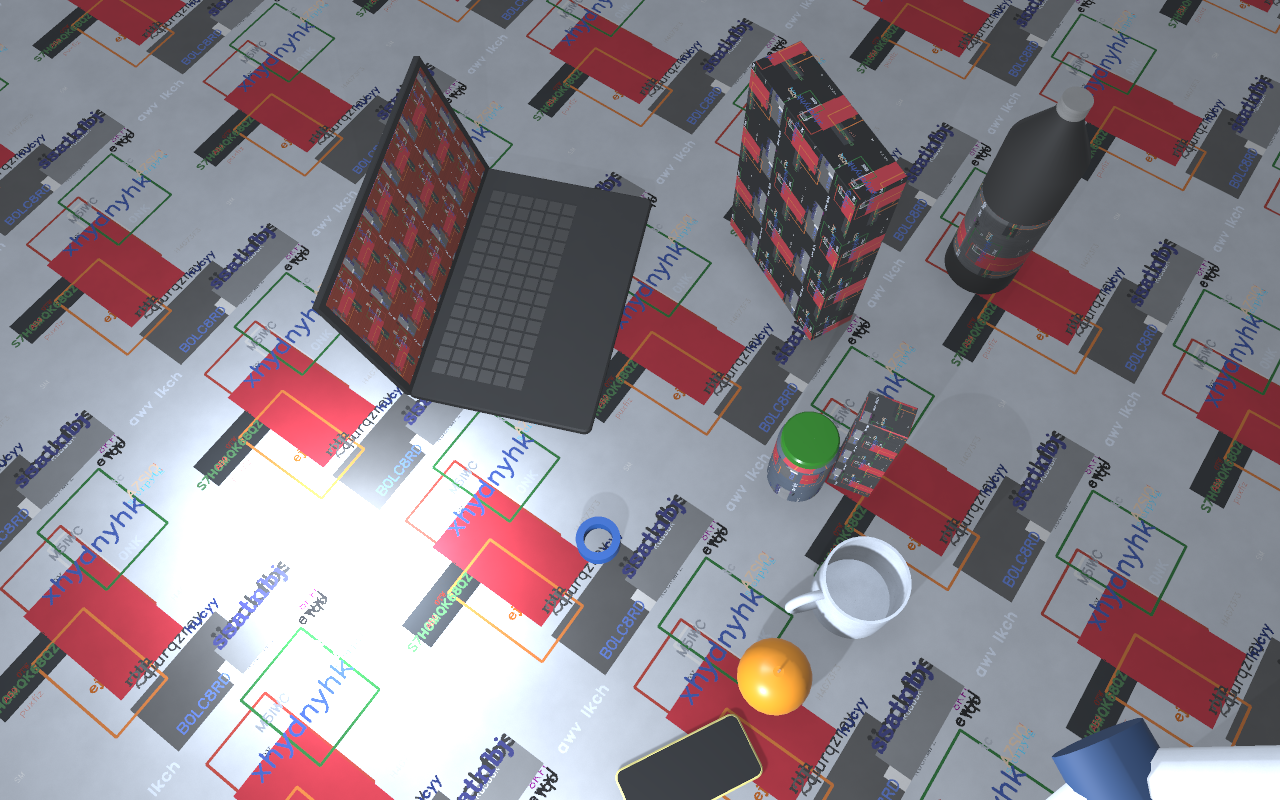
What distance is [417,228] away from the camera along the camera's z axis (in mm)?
1154

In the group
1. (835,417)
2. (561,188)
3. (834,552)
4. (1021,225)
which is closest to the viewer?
(834,552)

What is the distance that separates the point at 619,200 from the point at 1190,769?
88.2 cm

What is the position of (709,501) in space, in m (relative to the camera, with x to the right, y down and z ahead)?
(0.079, 0.115, 1.134)

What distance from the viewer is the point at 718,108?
1.35 metres

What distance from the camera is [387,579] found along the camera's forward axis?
1.10 meters

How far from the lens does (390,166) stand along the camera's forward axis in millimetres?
1093

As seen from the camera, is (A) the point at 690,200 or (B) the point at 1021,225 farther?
(A) the point at 690,200

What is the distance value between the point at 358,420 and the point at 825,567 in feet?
1.85

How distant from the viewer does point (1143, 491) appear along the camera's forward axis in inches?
44.64

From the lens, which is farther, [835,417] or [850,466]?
[835,417]

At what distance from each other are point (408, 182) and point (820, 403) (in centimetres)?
54.0

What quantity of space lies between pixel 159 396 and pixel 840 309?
81.5 cm

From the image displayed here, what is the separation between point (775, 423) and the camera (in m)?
1.17

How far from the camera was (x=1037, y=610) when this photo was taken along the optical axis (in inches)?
42.64

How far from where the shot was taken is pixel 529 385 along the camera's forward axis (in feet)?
3.87

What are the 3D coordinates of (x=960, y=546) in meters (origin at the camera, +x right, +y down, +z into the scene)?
(0.357, 0.163, 1.111)
